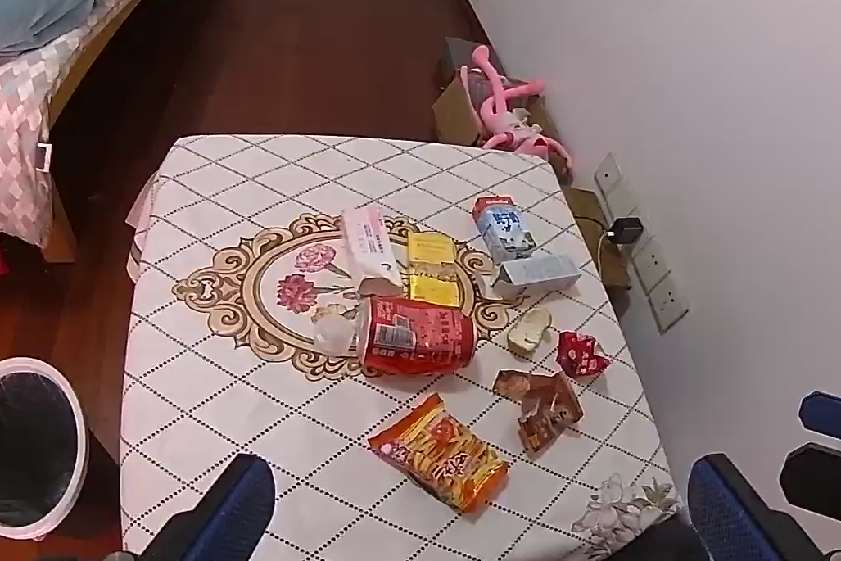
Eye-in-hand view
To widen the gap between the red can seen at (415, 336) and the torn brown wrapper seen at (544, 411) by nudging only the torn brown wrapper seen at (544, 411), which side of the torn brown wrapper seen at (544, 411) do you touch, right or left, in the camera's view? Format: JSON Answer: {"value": "left"}
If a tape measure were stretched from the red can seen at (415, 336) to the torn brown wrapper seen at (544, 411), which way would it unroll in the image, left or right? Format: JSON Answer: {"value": "right"}
